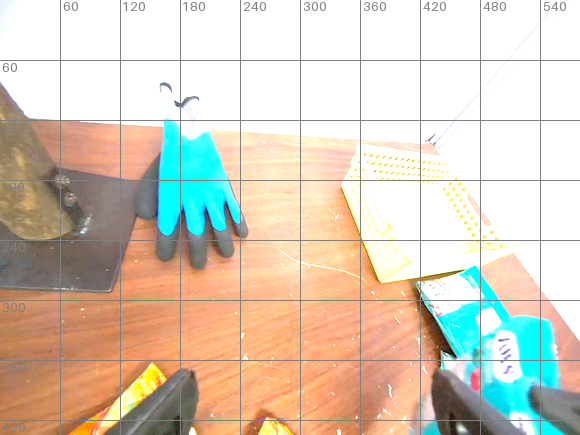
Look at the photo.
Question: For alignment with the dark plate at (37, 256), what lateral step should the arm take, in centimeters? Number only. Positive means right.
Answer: -27.2

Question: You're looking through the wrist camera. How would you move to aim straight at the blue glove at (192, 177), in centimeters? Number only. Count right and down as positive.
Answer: [-15.8, -0.6]

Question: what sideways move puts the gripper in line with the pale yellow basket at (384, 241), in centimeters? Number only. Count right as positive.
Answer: +10.9

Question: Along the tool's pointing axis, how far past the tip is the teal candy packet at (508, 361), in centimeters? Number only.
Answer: 4.8

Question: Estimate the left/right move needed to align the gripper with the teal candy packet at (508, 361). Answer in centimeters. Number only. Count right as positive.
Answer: +13.3

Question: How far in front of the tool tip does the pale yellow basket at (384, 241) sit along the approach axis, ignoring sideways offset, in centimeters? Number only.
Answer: 25.4

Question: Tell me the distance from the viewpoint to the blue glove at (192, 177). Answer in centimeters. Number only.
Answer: 32.7

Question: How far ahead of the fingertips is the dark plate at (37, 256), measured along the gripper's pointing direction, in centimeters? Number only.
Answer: 14.7

